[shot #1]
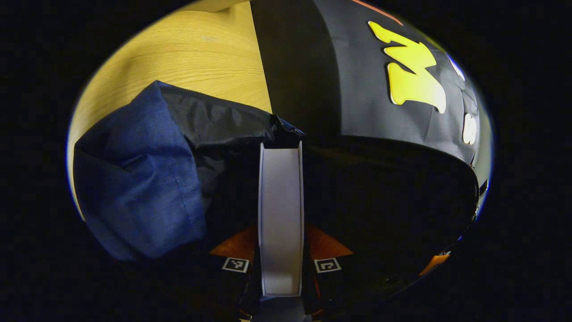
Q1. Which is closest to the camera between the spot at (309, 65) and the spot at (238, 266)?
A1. the spot at (238, 266)

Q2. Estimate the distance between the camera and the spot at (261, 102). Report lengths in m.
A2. 0.282 m

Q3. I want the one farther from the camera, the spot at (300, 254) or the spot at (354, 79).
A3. the spot at (354, 79)

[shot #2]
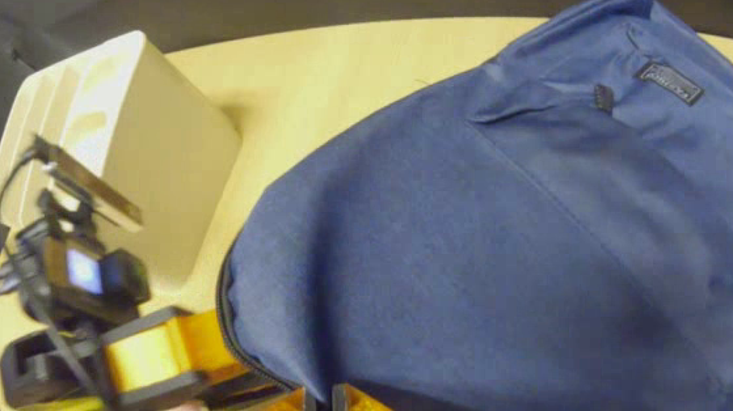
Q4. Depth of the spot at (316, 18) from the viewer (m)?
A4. 0.500 m

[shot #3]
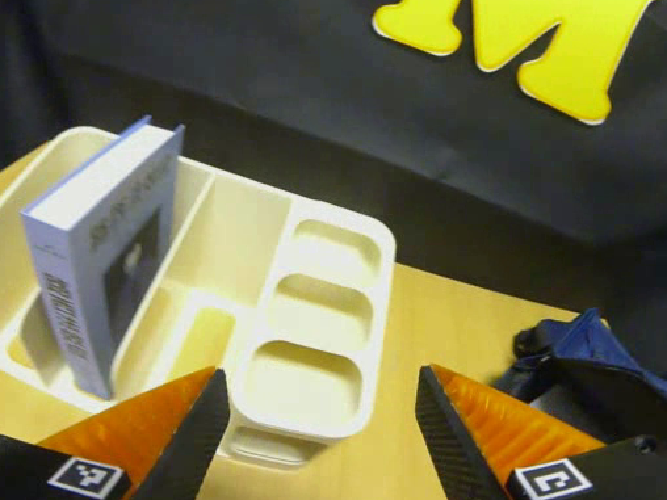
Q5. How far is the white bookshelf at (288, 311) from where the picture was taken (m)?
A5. 0.317 m

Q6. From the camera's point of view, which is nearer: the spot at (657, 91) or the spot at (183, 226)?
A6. the spot at (183, 226)

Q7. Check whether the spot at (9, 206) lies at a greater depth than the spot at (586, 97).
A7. nope

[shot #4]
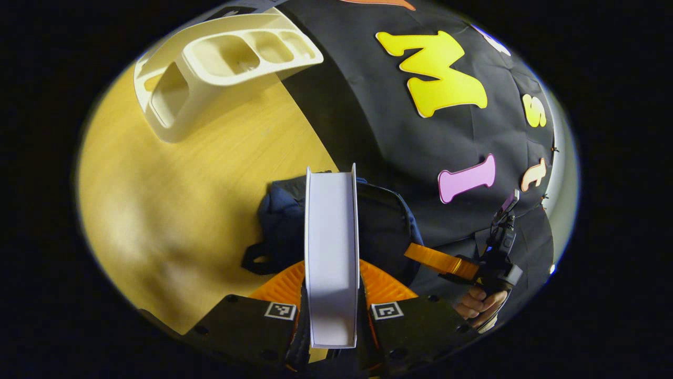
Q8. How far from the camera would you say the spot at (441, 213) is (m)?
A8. 0.671 m

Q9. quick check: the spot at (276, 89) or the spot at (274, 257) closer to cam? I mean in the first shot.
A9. the spot at (274, 257)

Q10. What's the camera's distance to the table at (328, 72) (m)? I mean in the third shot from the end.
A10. 0.474 m

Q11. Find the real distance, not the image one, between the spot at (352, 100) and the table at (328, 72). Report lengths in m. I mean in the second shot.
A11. 0.064 m

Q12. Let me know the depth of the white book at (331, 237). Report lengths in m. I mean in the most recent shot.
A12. 0.119 m

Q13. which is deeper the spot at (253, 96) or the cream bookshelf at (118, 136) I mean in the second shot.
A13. the spot at (253, 96)

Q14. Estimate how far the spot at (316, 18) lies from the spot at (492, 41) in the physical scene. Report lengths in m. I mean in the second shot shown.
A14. 0.224 m

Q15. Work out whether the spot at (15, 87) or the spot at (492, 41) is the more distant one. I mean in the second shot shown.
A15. the spot at (15, 87)

